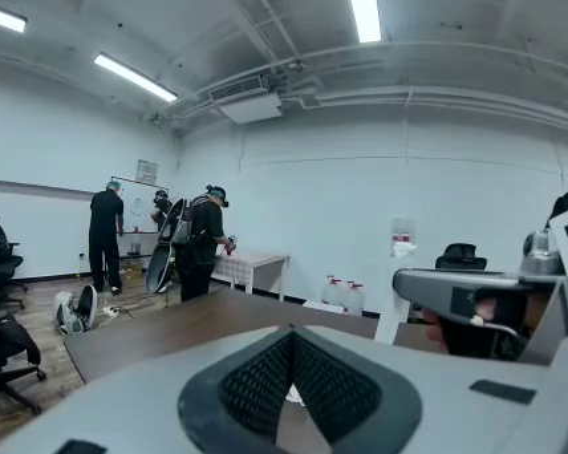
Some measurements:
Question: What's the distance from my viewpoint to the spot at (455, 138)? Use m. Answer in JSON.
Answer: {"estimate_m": 2.09}

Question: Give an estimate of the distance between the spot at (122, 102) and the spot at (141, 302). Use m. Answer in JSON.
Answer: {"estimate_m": 3.54}

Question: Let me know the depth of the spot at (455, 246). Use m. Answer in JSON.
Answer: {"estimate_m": 1.55}

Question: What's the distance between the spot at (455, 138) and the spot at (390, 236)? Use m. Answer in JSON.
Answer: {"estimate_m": 1.68}

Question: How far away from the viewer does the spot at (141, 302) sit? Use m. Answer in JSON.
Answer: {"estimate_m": 2.56}

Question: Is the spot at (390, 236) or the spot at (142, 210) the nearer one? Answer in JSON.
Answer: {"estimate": "spot at (390, 236)"}

